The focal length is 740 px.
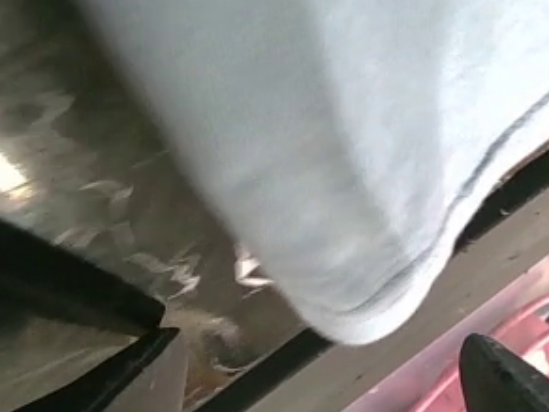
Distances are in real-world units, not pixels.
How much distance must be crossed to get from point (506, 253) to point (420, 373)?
0.148 meters

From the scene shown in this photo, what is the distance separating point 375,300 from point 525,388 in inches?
1.94

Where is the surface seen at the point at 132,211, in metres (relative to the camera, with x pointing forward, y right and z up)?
(0.106, -0.020, -0.001)

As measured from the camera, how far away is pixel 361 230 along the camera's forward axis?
0.135m

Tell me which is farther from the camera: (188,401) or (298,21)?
(188,401)

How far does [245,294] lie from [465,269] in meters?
0.142

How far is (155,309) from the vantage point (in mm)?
137

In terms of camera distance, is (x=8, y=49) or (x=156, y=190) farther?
(x=156, y=190)

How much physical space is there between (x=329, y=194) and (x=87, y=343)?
0.167 ft

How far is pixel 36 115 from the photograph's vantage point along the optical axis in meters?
0.080

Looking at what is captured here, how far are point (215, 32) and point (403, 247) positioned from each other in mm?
77

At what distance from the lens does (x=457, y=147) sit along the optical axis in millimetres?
146

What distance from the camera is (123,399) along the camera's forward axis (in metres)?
0.107

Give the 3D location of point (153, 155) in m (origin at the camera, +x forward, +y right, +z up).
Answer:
(0.098, -0.016, 0.007)

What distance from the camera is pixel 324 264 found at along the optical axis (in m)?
0.137

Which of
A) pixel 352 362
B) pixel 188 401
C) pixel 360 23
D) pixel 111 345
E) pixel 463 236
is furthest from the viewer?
pixel 352 362

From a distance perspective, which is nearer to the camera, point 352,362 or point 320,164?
point 320,164

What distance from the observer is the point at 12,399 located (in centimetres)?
13.1

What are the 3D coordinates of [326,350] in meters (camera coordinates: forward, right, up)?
(0.245, 0.018, -0.049)

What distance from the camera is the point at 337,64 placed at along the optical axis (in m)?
0.100

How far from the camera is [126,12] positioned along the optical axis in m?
0.071

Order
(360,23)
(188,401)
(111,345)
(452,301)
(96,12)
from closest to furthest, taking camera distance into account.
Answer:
(96,12) → (360,23) → (111,345) → (188,401) → (452,301)
